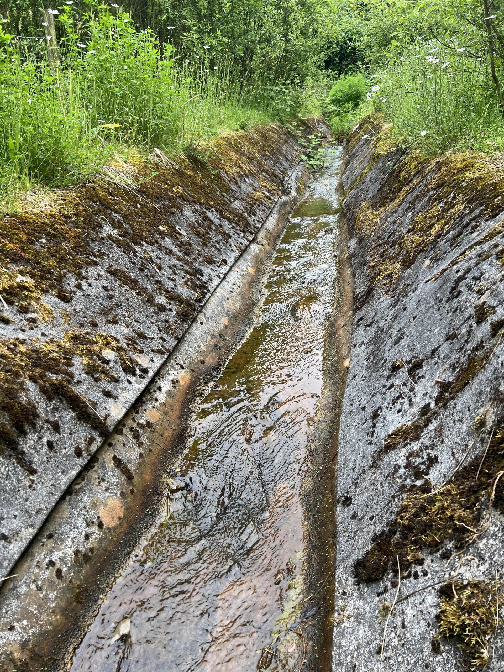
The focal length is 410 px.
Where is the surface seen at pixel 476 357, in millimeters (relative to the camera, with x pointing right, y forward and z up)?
(1132, 2076, -108)

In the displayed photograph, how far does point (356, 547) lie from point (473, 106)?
14.2 ft

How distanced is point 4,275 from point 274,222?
5.14 m

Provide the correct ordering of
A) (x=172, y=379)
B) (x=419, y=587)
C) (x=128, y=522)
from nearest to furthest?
(x=419, y=587) < (x=128, y=522) < (x=172, y=379)

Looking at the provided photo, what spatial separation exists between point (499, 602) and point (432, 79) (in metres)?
5.49

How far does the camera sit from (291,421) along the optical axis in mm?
3346

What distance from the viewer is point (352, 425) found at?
2.87 meters

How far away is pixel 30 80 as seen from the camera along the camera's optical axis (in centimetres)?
357

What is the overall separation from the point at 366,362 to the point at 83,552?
7.48 ft

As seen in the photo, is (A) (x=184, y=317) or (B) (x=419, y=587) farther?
(A) (x=184, y=317)

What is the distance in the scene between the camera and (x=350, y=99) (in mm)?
15852

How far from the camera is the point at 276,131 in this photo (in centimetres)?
1091

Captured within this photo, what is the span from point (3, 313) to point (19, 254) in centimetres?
55

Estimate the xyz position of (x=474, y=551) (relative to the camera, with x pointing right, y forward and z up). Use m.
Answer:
(0.85, 1.57, -0.83)

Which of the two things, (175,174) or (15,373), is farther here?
(175,174)

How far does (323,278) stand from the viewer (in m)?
5.53

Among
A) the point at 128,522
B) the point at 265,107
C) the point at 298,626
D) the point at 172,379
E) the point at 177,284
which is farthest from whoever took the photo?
the point at 265,107

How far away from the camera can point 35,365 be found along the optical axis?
2.46m

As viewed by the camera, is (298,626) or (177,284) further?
(177,284)

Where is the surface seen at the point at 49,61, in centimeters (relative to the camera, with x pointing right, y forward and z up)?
(-218, 443, 296)

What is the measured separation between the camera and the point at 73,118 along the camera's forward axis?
3.69 m

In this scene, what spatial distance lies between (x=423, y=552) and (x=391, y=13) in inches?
226

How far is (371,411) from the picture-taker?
2.74 metres
